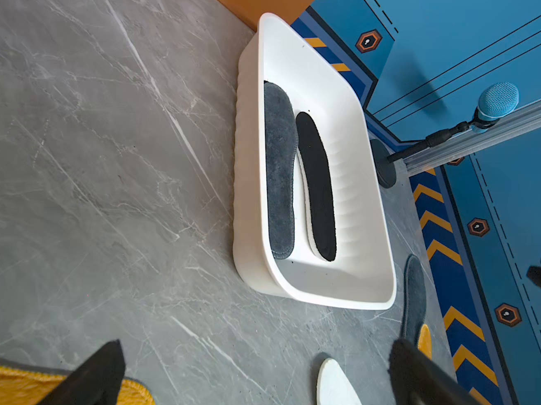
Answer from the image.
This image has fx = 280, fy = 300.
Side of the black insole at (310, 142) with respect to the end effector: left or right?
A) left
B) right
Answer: B)
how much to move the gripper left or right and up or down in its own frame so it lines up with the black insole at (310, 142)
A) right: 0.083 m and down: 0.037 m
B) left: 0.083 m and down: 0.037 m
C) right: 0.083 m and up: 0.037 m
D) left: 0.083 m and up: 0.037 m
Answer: A)
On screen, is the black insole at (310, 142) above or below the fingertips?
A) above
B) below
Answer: A)
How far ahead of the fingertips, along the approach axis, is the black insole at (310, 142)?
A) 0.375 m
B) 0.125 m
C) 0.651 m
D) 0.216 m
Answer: A)
